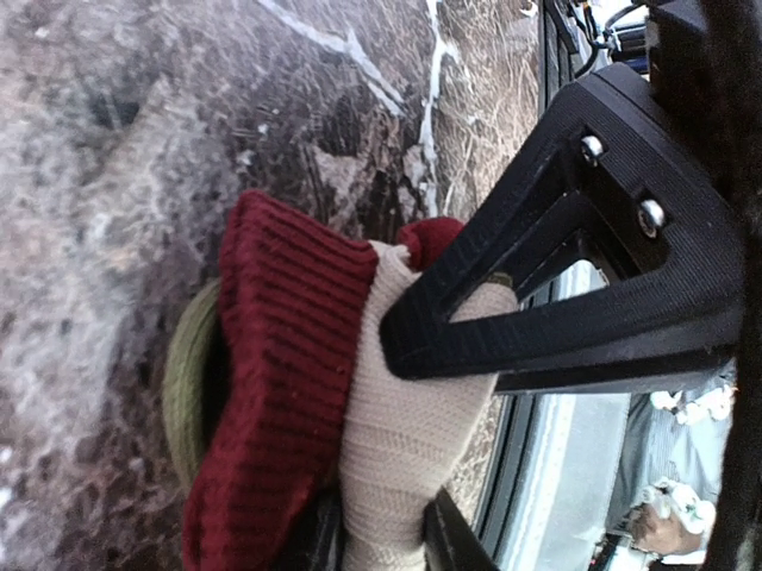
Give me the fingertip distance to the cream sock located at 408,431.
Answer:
2.5 cm
